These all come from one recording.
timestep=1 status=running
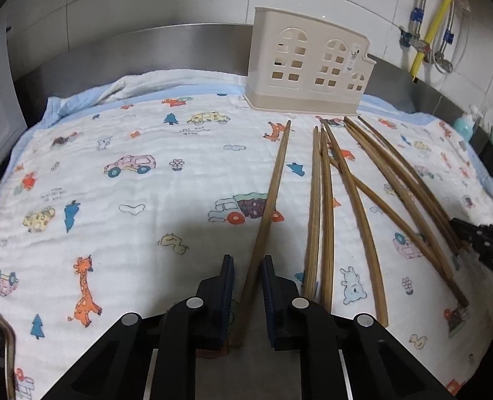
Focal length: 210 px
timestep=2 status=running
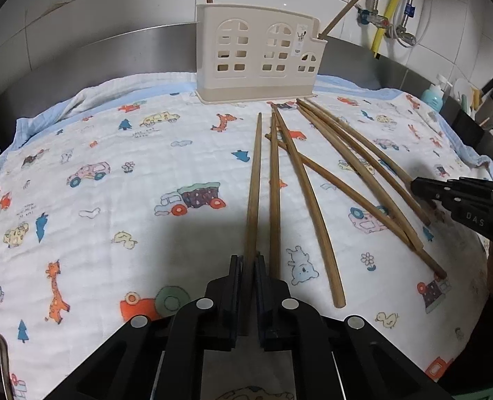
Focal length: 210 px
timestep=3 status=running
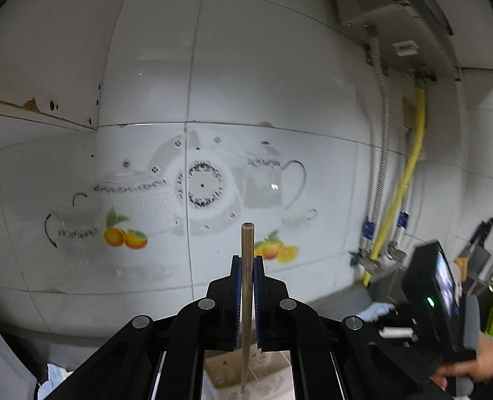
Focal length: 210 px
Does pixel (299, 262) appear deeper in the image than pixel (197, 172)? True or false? True
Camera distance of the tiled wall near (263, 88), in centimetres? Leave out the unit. 29.2
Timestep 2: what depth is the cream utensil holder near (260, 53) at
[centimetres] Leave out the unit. 23.1
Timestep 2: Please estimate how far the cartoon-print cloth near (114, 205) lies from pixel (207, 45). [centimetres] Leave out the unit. 20.8
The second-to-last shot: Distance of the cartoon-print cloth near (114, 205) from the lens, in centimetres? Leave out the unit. 14.9
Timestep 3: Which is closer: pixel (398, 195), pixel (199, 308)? pixel (199, 308)
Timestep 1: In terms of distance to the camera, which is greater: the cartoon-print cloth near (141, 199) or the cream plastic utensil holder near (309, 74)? cream plastic utensil holder
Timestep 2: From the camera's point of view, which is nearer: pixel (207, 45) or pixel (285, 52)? pixel (207, 45)
